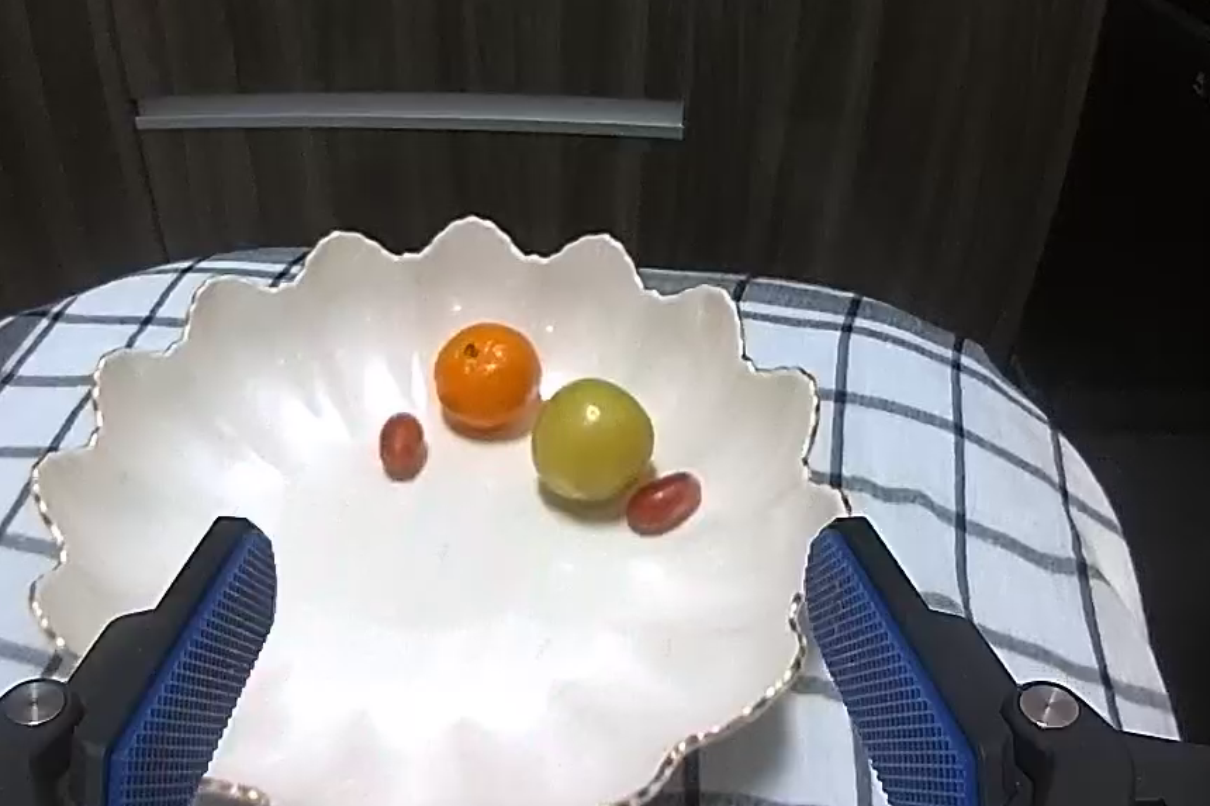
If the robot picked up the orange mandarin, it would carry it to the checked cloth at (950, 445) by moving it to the right in the frame.
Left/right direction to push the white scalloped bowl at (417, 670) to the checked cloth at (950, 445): right.
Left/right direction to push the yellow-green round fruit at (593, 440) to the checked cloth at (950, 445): right.
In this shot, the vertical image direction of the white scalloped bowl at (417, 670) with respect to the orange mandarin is down.
